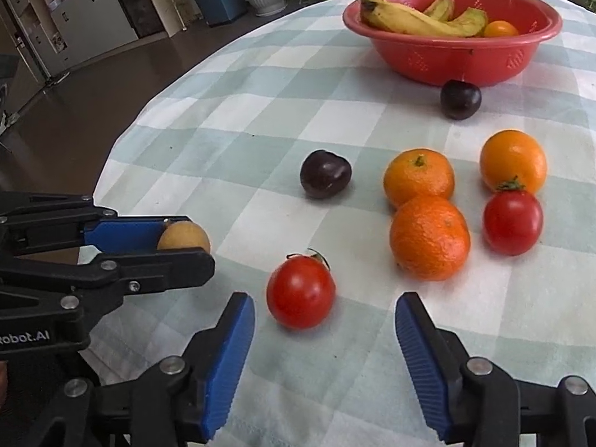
Prompt: Which object lies further away from the lens, the glossy red tomato at (300, 290) or the red bowl?
Response: the red bowl

Prompt: How wide does the glossy red tomato at (300, 290) measure?
Response: 3.0 centimeters

Prompt: Report the depth value at the green-and-white checked cloth.
Response: 13.1 centimeters

